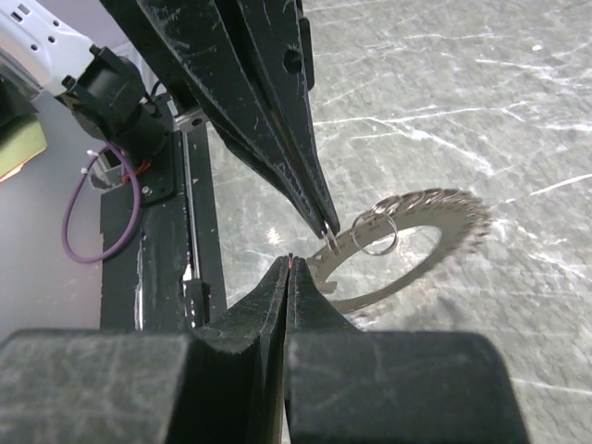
<question>Say whether point (541, 223) is located less than 500 mm from the camera that shot this.
a. No
b. Yes</question>
<answer>b</answer>
<question>I want to know how far point (81, 67) is from the camera.
a. 1126 mm
b. 228 mm
c. 389 mm
d. 661 mm</question>
<answer>c</answer>
<question>Could you figure out which of point (418, 326) and point (354, 142) is farther away?
a. point (354, 142)
b. point (418, 326)</question>
<answer>a</answer>
<question>between point (399, 104) and point (454, 173) which is further from camera
a. point (454, 173)
b. point (399, 104)</question>
<answer>b</answer>
